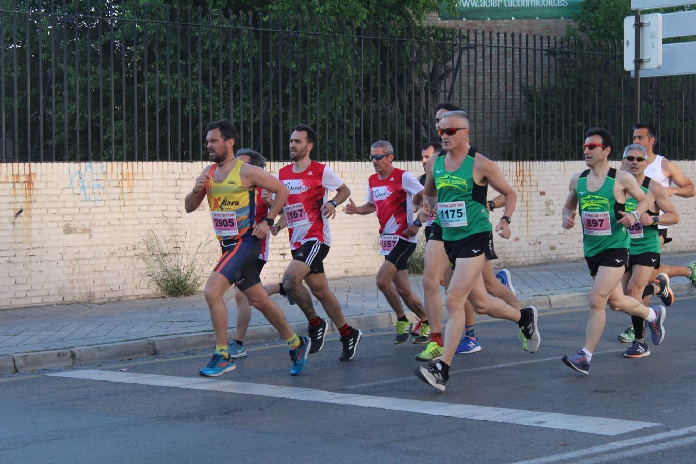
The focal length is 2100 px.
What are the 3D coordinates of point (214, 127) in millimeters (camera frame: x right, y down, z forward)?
(-1059, -834, 16687)

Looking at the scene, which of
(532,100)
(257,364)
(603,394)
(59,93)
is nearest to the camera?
(603,394)

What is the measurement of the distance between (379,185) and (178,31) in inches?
279

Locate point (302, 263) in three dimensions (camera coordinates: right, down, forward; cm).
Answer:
(-39, 27, 1789)

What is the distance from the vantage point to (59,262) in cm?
2511

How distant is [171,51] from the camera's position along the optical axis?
26719 mm

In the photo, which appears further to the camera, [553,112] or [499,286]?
[553,112]

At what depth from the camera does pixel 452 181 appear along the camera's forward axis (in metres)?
15.8

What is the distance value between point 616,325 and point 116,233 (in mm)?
6861

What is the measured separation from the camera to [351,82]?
30.4 metres

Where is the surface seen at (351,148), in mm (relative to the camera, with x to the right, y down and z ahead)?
(49, -1217, 30687)

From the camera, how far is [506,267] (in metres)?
33.9

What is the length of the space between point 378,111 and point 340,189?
12512 mm

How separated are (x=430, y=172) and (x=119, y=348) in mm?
3777

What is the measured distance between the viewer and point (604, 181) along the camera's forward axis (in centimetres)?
1712

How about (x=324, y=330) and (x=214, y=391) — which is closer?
(x=214, y=391)

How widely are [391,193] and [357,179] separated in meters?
11.1

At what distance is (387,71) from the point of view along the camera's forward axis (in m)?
30.8

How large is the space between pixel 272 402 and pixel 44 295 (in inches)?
430

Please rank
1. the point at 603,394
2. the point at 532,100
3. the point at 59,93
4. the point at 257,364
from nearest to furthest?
the point at 603,394 → the point at 257,364 → the point at 59,93 → the point at 532,100

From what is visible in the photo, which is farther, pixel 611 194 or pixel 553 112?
pixel 553 112

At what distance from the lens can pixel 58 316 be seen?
23.3 m

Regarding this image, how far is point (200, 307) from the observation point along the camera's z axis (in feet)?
80.8
